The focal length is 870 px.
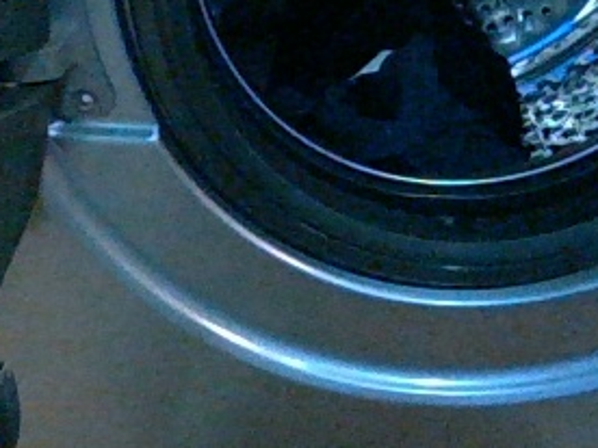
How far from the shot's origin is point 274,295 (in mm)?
504

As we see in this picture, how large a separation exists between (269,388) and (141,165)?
0.617ft

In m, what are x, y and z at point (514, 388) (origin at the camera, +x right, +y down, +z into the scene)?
(0.129, 0.099, 0.521)

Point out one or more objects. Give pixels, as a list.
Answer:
- clothes (421, 113)

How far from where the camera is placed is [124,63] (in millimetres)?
427

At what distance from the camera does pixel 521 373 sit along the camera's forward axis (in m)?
0.532

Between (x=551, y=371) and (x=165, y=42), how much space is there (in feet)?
0.985

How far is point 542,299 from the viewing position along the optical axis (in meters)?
0.508

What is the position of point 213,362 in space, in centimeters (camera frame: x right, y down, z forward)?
(-5.5, 8.9, 55.4)

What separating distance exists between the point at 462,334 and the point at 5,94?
11.54 inches

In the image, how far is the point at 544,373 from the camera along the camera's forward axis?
0.529 meters

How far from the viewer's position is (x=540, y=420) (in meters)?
0.572

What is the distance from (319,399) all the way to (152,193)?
191 millimetres

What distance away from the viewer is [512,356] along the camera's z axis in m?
0.526

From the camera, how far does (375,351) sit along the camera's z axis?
20.62 inches
